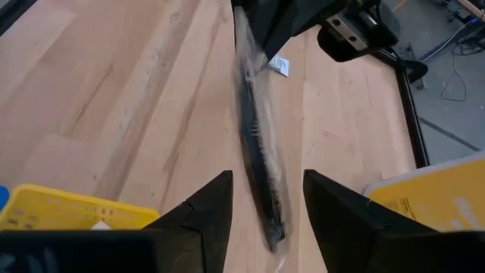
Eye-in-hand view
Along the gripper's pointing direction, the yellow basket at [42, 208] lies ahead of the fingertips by 79 mm.
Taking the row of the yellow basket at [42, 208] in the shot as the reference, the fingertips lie above it.
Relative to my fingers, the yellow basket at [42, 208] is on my left.
